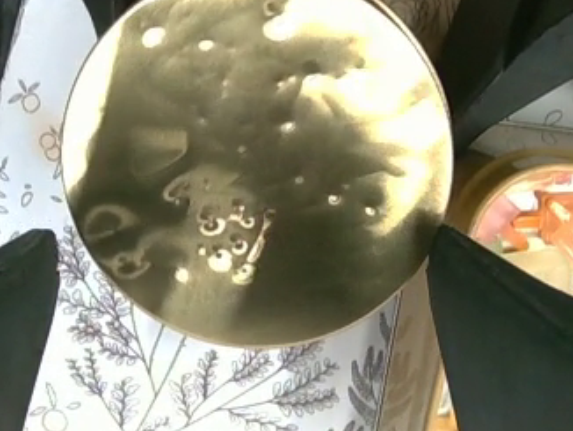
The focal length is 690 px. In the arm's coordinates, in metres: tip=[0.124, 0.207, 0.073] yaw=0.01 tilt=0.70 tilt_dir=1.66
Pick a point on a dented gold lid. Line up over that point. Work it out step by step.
Dented gold lid: at (259, 148)
Spot straight below the gripper: (240, 246)
Gap right in the image ≈ 0.004 m
Gap up in the image ≈ 0.022 m
Image right, in the arm's axes = (cos(yaw), sin(yaw)) = (cos(0.01), sin(0.01)) = (1.000, 0.010)
Image up, in the arm's axes = (-sin(yaw), cos(yaw)) = (-0.010, 1.000)
Move = gap right × image right + gap up × image up = 0.004 × (1.000, 0.010) + 0.022 × (-0.010, 1.000) = (0.004, 0.022) m
New position = tip + move = (0.124, 0.207) + (0.004, 0.022) = (0.128, 0.229) m
Distance to move = √(0.004² + 0.022²) = 0.022 m
Lined up before moving (within 0.02 m)? 0.022 ≥ 0.02, so no
